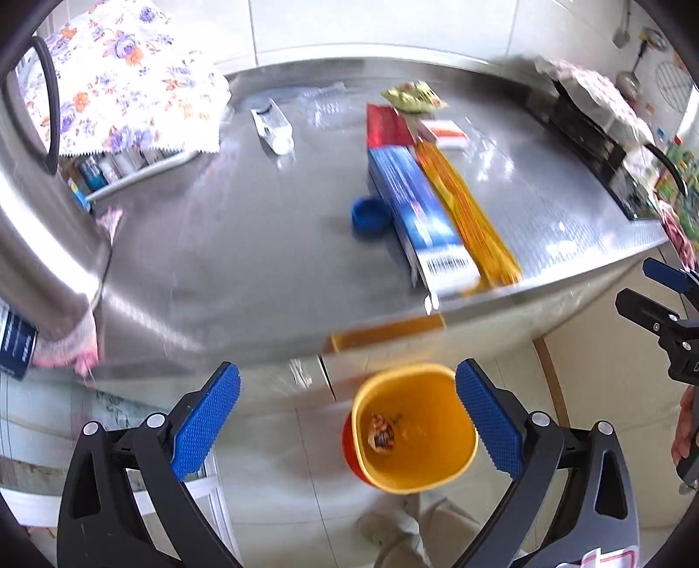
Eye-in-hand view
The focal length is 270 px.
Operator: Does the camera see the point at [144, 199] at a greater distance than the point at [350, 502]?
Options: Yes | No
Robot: No
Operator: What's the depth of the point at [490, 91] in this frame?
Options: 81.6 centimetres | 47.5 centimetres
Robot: 47.5 centimetres
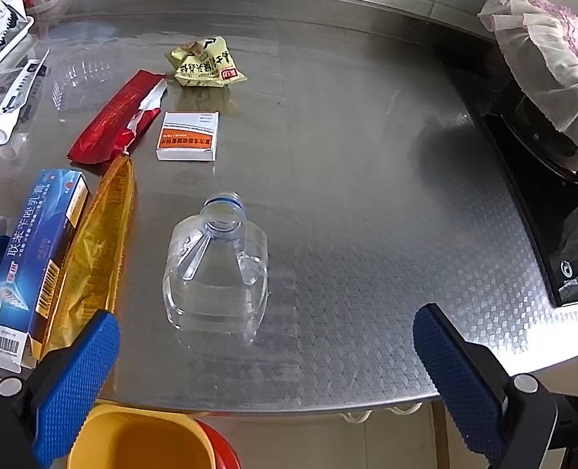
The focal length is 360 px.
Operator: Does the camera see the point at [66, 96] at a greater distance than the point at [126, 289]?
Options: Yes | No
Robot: Yes
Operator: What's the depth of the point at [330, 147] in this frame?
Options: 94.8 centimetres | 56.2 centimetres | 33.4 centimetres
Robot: 33.4 centimetres
